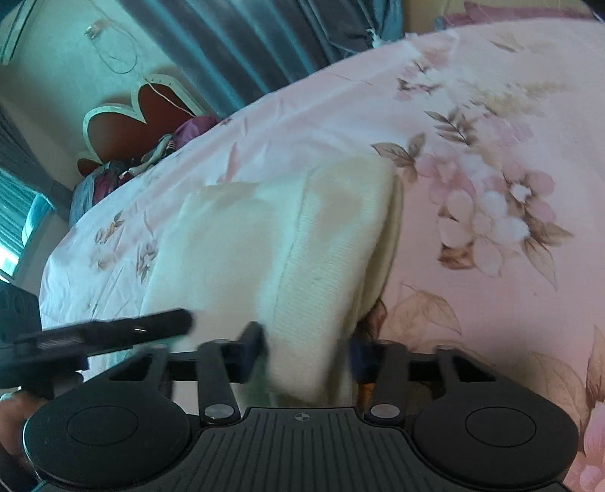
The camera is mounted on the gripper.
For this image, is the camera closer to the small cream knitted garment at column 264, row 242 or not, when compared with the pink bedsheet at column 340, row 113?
yep

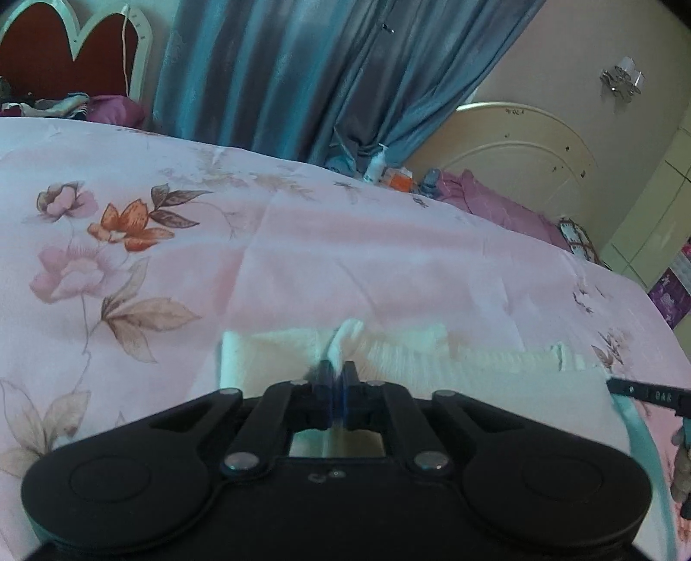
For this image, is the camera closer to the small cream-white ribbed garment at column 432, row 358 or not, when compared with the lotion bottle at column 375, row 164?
yep

